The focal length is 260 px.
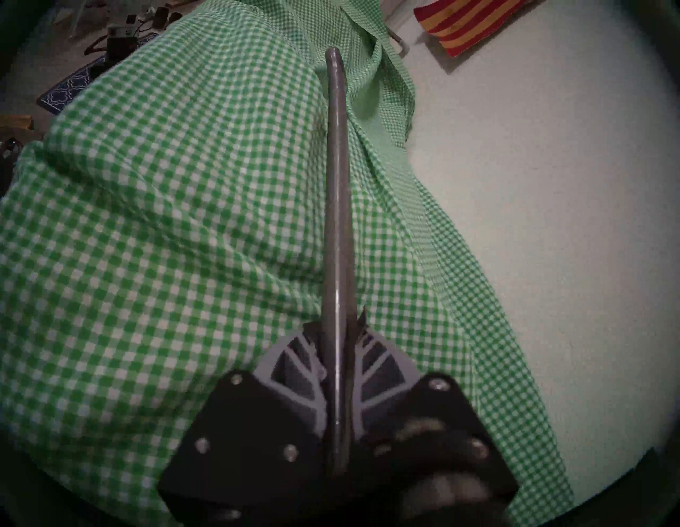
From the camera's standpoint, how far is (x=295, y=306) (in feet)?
0.39

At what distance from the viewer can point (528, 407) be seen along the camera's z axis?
6.41 inches

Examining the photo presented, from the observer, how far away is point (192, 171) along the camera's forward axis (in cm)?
10.2

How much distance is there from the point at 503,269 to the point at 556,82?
25.6cm

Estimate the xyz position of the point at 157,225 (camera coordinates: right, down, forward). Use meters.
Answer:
(-0.066, -0.012, 0.089)

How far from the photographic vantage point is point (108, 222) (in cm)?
8.2

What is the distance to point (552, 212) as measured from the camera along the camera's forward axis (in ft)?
0.73

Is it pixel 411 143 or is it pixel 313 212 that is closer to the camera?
pixel 313 212

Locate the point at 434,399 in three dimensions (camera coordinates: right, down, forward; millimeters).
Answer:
(28, 41, 70)

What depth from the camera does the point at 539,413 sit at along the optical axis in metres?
0.16

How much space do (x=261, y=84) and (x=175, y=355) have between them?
15.1 centimetres

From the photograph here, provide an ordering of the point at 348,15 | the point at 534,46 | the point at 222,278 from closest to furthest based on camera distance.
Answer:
1. the point at 222,278
2. the point at 534,46
3. the point at 348,15

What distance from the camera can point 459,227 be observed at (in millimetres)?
308

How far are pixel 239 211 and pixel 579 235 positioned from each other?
0.27 m

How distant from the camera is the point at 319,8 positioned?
1.170 feet

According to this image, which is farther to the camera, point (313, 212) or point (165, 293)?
point (313, 212)

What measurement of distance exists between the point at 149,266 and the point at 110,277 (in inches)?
0.54
